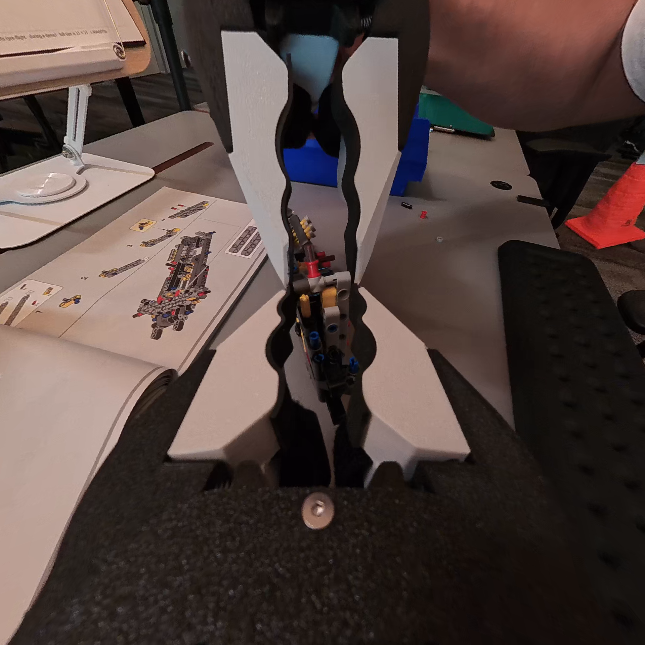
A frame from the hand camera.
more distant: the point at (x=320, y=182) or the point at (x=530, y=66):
point at (x=320, y=182)
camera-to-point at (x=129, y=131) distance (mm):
516
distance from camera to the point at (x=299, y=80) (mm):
130
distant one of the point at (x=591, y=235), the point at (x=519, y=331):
point at (x=591, y=235)
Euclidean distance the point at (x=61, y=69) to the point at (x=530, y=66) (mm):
414
